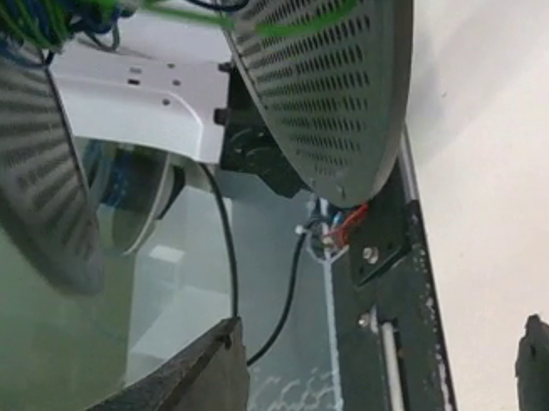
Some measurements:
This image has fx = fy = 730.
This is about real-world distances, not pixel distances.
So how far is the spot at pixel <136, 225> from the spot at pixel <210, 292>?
around 22.4 cm
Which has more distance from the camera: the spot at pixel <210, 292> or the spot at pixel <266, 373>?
the spot at pixel <210, 292>
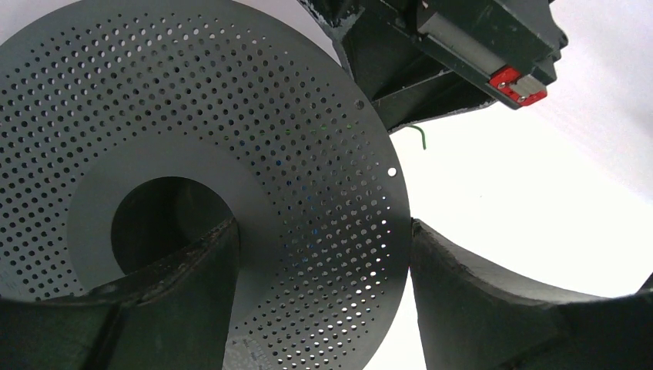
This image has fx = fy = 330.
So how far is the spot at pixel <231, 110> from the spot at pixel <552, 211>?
around 21.1 cm
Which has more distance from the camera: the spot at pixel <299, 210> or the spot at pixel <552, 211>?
the spot at pixel <552, 211>
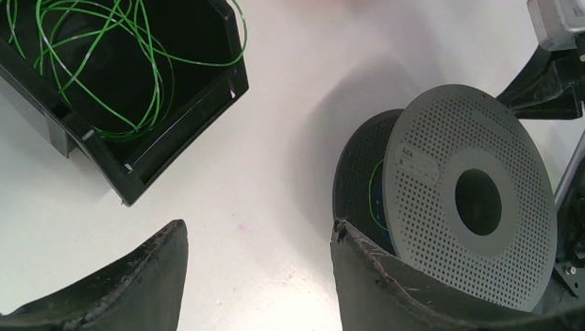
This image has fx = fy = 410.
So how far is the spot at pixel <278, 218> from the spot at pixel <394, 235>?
around 8.9 cm
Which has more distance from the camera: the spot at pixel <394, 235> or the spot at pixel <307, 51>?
the spot at pixel <307, 51>
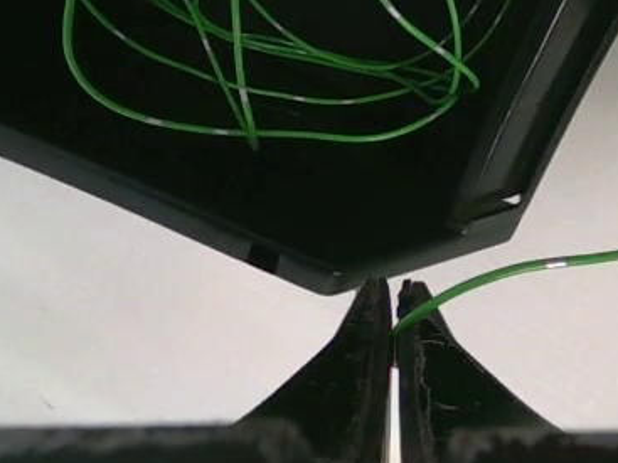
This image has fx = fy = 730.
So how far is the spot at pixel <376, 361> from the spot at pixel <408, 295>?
around 3.2 cm
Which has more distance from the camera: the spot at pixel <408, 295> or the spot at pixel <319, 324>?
the spot at pixel <319, 324>
